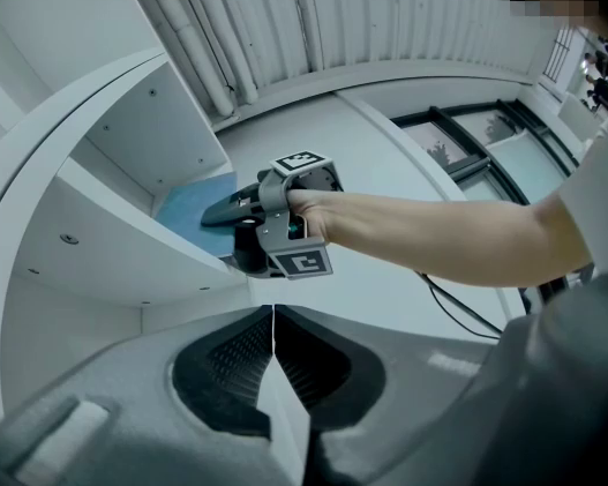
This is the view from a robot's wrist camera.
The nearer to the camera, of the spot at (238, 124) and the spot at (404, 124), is the spot at (238, 124).
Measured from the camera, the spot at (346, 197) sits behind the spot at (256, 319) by 9 centimetres.
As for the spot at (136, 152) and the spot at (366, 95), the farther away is the spot at (366, 95).
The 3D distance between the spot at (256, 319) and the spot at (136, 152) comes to 44 centimetres.
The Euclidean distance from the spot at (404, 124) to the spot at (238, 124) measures 152 centimetres.
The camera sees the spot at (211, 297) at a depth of 26 centimetres.
